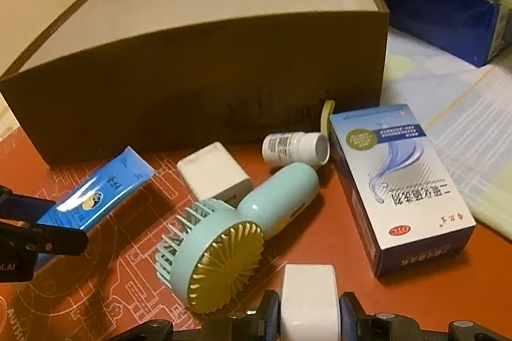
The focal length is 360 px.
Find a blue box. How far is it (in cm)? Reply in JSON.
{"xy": [448, 12], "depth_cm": 34.5}
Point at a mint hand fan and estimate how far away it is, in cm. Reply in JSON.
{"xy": [233, 237], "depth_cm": 18.7}
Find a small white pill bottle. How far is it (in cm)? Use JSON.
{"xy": [296, 149], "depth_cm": 26.1}
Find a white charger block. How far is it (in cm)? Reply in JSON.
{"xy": [308, 328], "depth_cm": 11.7}
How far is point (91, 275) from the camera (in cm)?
23.7
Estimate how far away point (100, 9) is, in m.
0.377
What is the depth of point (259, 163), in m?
0.295
